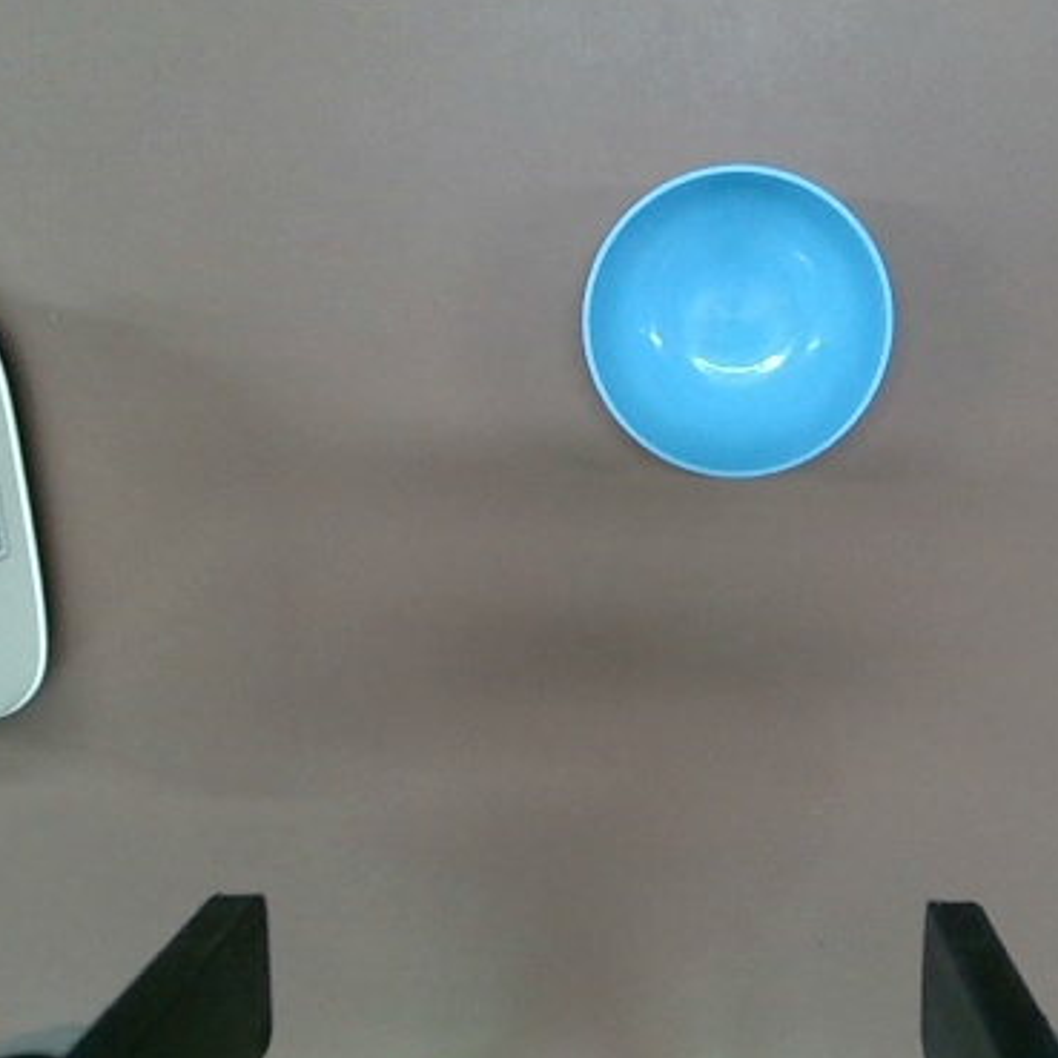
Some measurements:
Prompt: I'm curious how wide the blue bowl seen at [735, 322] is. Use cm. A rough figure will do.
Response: 14

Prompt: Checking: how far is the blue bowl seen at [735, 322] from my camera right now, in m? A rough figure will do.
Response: 0.53

